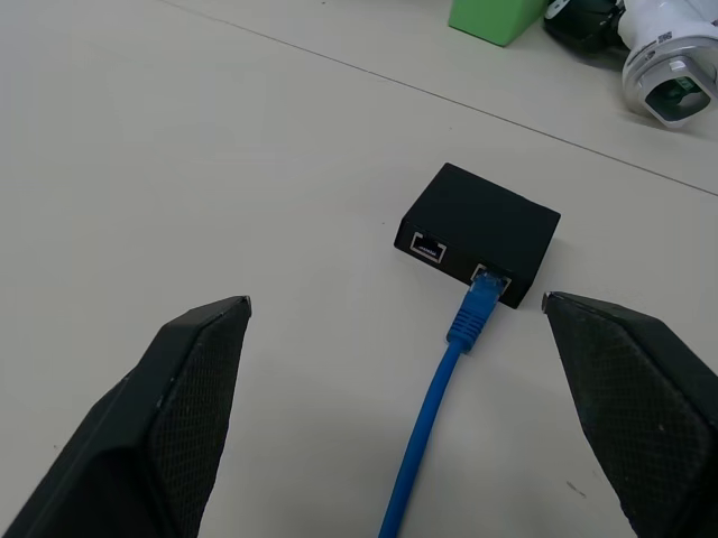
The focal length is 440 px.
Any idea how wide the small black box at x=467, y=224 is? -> Approximately 0.056 m.
